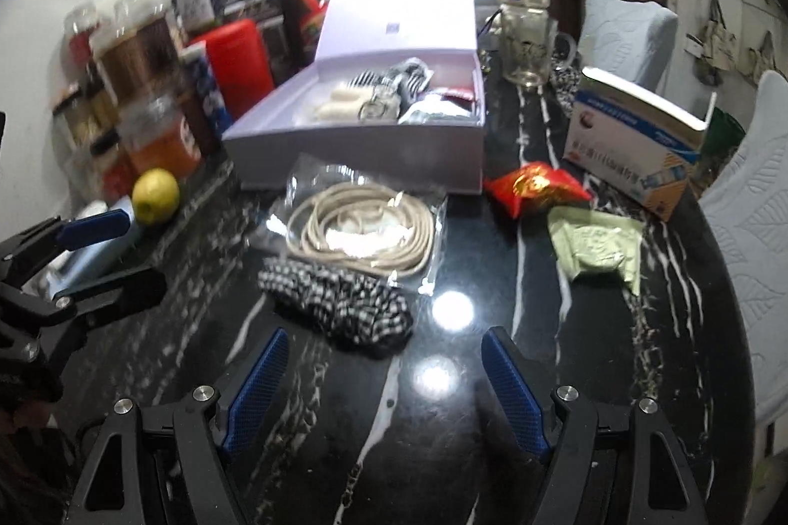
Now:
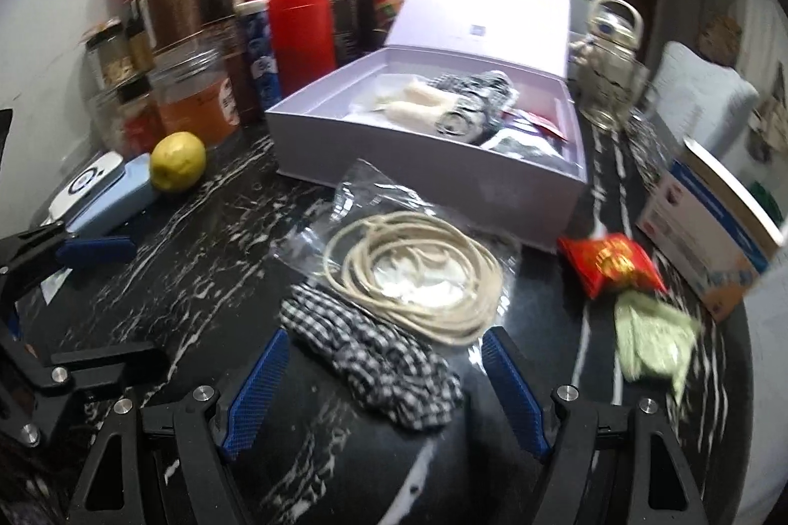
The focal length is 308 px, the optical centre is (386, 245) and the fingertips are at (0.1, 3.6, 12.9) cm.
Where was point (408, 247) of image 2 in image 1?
[350, 211]
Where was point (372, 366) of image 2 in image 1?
[329, 297]
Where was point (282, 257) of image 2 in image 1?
[253, 244]
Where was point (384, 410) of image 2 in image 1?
[349, 335]
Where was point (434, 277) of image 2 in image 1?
[373, 228]
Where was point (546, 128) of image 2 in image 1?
[457, 95]
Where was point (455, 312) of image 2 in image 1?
[395, 251]
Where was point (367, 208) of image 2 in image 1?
[311, 189]
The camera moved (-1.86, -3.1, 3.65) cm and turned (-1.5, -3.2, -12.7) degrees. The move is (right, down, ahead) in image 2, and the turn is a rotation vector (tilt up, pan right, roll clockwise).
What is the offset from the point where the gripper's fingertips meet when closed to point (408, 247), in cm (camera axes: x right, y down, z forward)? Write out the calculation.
Same point in image 1: (350, 211)
Lens distortion: small
With the camera's turn undone = (350, 211) rotated by (1.5, 3.2, 12.7) degrees = (376, 198)
Disparity in y = 198 - 247 = -49 px
Pixels from centre = 198 - 245 = -47 px
Depth = (focal length * move down - pixels from centre * move ahead) / disparity = (308 * (-3.1) - (-47) * 3.65) / (-49) = (-954.8 - (-171.55)) / (-49) = -783.25 / (-49) = 16.0 cm
Right of the camera = (x - centre x) * depth / focal length = (408 - 386) * 16.0 / 308 = 1.1 cm
Down from the camera = (y - centre y) * depth / focal length = (247 - 245) * 16.0 / 308 = 0.1 cm
From the fingertips = (right, down, depth) - fingertips = (1.1, 0.1, 16.0) - (0.1, 3.6, 12.9) = (1.0, -3.5, 3.1) cm
Between the fingers? no
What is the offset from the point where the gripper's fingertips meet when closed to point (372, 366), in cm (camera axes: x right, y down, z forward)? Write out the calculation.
Same point in image 1: (329, 297)
Lens distortion: small
With the camera's turn undone = (329, 297) rotated by (1.5, 3.2, 12.7) degrees = (338, 277)
Disparity in y = 277 - 366 = -89 px
Pixels from centre = 277 - 245 = 32 px
Depth = (focal length * move down - pixels from centre * move ahead) / disparity = (308 * (-3.1) - 32 * 3.65) / (-89) = (-954.8 - 116.8) / (-89) = -1071.6 / (-89) = 12.0 cm
Right of the camera: about -0.5 cm
Down from the camera: about 5.0 cm
From the fingertips = (right, down, depth) - fingertips = (-0.5, 5.0, 12.0) - (0.1, 3.6, 12.9) = (-0.6, 1.4, -0.9) cm
Between the fingers? maybe
